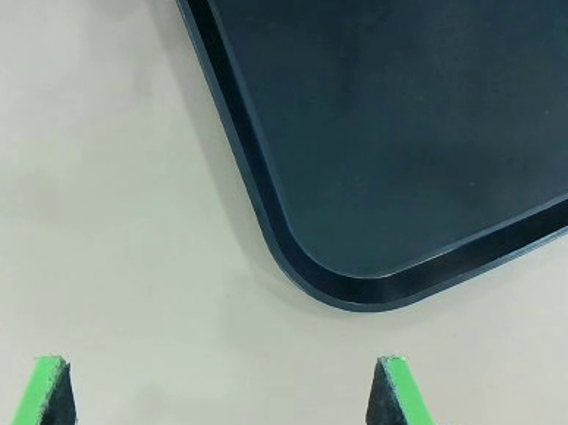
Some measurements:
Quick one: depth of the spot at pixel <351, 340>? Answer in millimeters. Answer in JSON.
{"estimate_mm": 278}
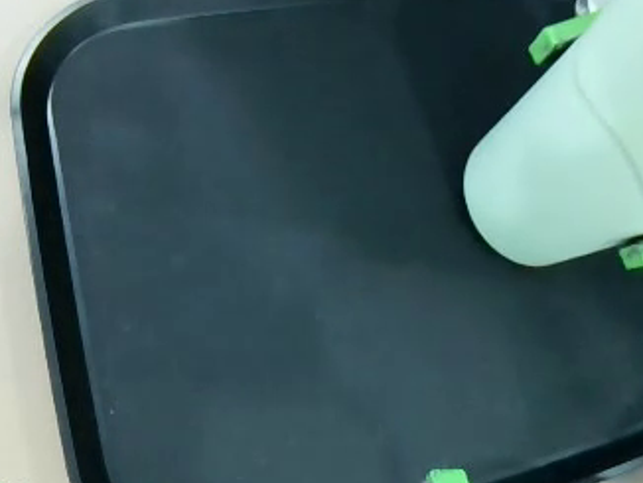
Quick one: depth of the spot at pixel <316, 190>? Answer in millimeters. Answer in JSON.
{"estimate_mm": 315}
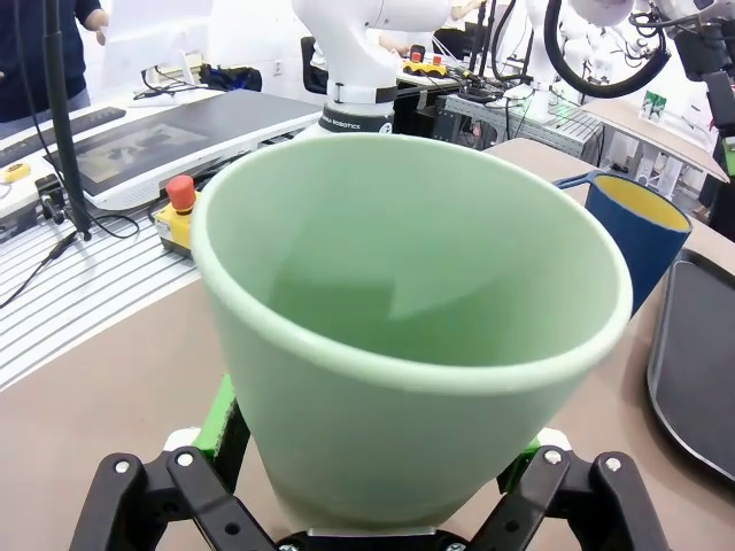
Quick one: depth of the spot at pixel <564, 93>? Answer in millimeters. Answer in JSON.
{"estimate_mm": 1923}
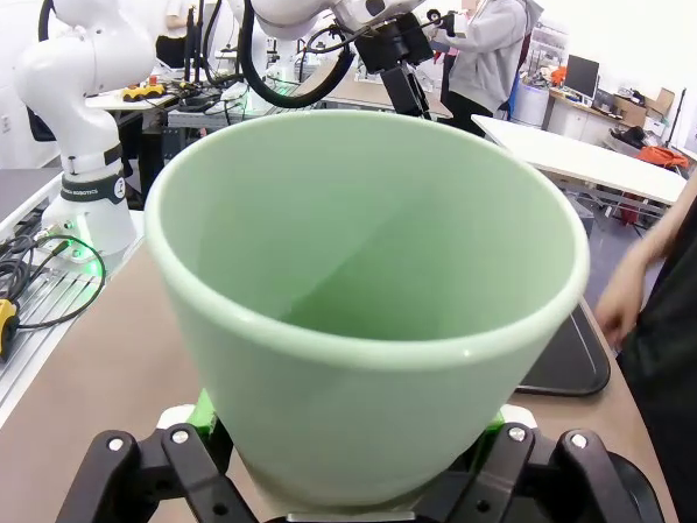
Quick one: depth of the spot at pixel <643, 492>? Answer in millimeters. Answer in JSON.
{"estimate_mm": 259}
